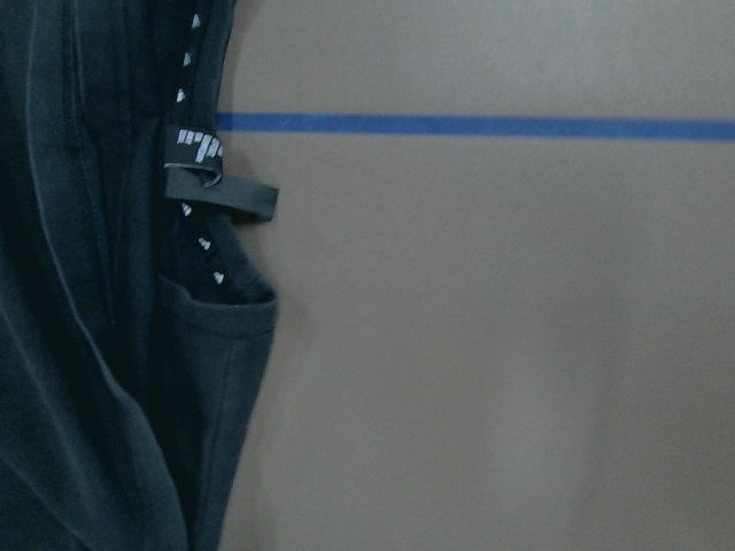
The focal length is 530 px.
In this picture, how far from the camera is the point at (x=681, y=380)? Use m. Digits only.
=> 0.240
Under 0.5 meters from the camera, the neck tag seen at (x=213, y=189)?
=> yes
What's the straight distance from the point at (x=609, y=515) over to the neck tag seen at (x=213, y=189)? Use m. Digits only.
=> 0.240
